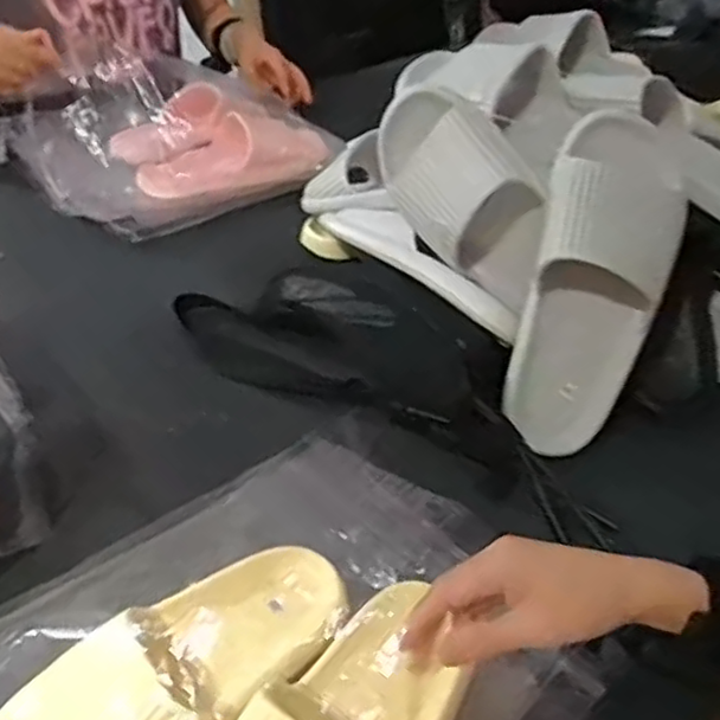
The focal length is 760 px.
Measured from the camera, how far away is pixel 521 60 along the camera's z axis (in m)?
0.693

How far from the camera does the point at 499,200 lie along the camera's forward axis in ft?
2.068

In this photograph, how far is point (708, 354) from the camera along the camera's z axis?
2.395 feet

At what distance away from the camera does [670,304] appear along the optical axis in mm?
724

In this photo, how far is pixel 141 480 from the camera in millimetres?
593

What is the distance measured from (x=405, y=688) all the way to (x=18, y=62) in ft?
2.763

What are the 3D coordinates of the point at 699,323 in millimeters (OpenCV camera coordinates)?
(324, -34, 730)

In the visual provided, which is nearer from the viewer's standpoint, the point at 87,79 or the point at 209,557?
the point at 209,557

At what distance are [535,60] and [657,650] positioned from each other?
502mm

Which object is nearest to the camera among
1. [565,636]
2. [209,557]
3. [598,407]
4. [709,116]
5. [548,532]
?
[565,636]

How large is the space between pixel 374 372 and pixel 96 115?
611 mm

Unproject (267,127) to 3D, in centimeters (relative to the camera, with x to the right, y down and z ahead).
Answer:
(-12.6, -31.6, 103.9)

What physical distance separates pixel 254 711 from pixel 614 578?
0.688 ft

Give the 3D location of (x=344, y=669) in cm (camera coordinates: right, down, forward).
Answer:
(-1.0, 18.6, 45.8)

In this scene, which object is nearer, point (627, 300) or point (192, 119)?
point (627, 300)

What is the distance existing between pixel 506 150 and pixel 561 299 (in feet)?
0.442

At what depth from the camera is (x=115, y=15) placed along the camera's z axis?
118.3cm

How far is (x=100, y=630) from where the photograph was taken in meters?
0.449

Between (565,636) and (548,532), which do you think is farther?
(548,532)

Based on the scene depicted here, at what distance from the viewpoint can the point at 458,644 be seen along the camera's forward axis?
43.0 cm

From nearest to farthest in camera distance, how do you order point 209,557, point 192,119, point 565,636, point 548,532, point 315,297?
point 565,636
point 209,557
point 548,532
point 315,297
point 192,119

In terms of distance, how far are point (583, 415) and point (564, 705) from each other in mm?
240

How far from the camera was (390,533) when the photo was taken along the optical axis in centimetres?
58.6
